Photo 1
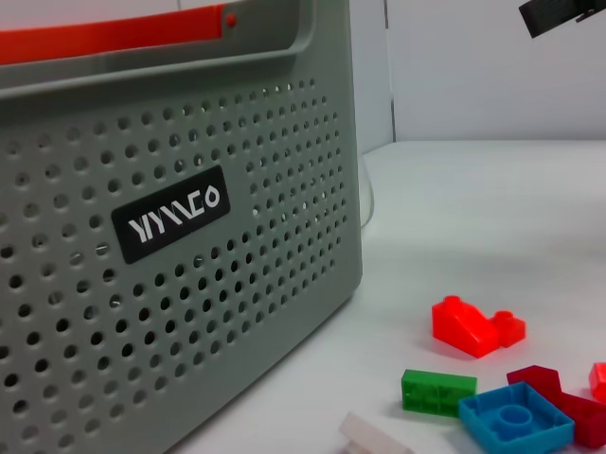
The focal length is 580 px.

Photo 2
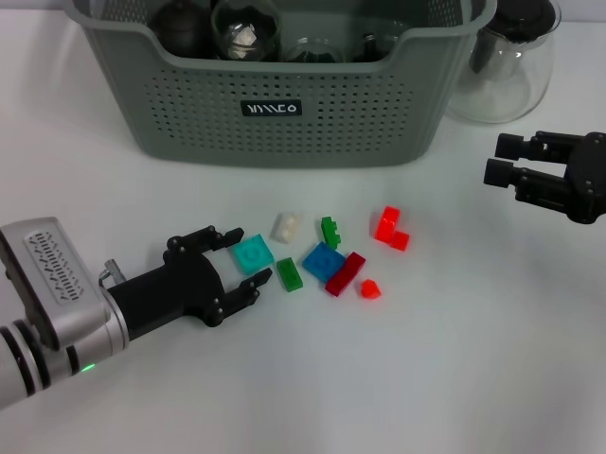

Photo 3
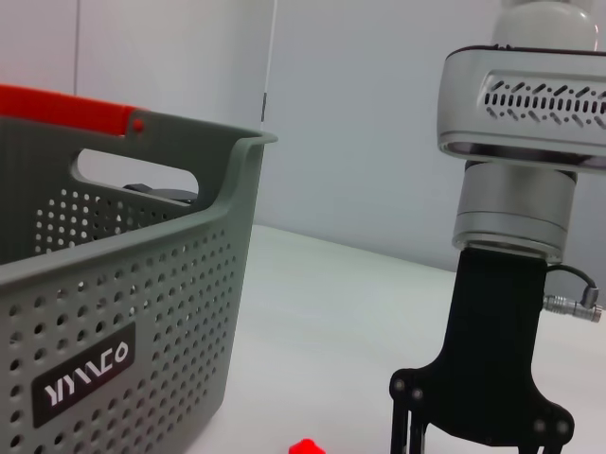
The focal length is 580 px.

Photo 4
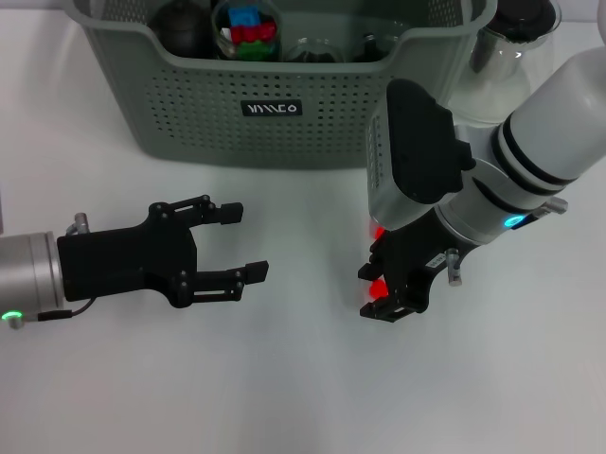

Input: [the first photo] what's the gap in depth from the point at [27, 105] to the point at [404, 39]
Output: Roughly 66.1 cm
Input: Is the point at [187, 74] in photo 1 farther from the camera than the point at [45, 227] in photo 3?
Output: Nope
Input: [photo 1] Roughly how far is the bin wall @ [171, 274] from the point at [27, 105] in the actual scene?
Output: Roughly 8.4 cm
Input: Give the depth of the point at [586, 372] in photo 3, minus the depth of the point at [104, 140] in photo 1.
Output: 35.3 cm
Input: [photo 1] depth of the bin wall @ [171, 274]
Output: Roughly 23.0 cm
